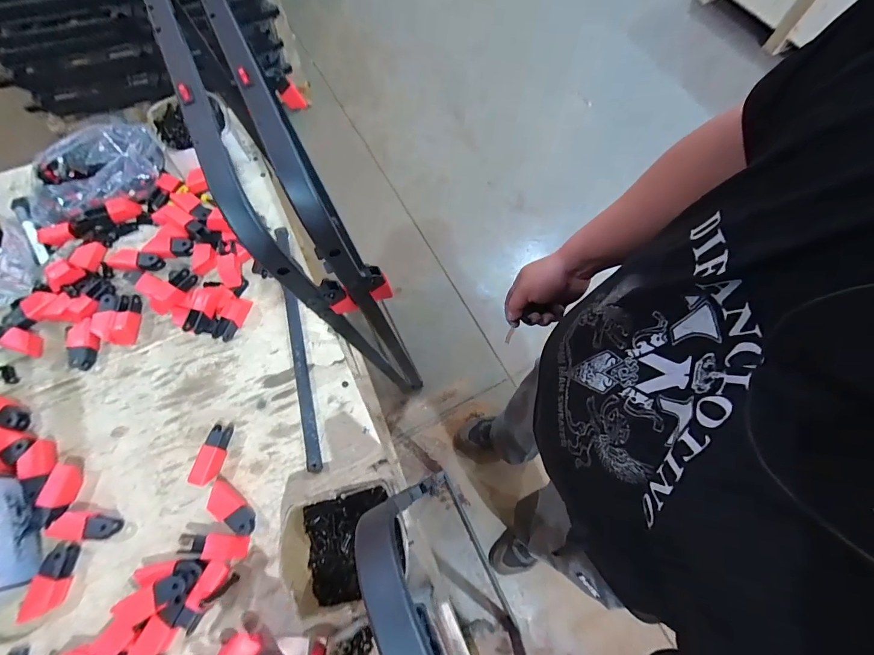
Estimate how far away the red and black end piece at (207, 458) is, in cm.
57.0
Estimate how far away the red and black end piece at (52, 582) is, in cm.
50.4
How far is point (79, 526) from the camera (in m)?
0.521
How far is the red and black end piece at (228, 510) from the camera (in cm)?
54.0
